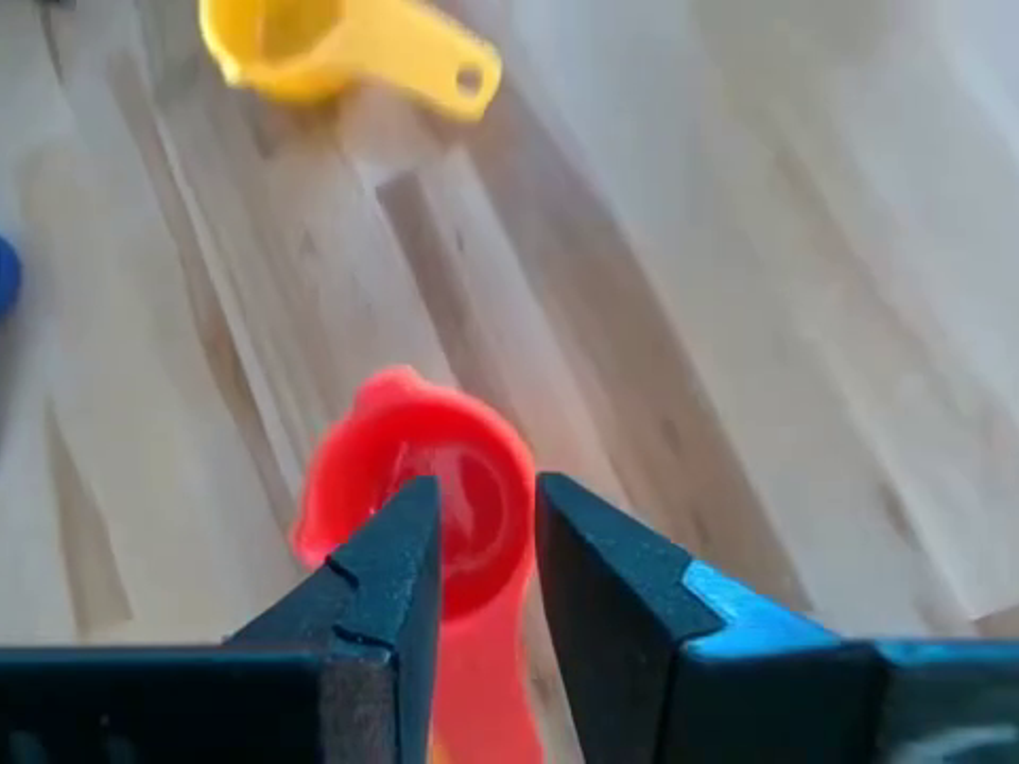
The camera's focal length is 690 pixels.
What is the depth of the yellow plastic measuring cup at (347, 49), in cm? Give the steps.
Real size ≈ 12.9 cm
Endpoints: (203, 33), (499, 66)
Apparent size = √((499 - 203)² + (66 - 33)²) = 298 px
Depth = focal length · real size / apparent size = 690 · 12.9 / 298 = 29.9 cm
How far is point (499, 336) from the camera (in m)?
0.29
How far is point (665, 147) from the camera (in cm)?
28.1
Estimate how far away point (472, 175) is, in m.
0.30
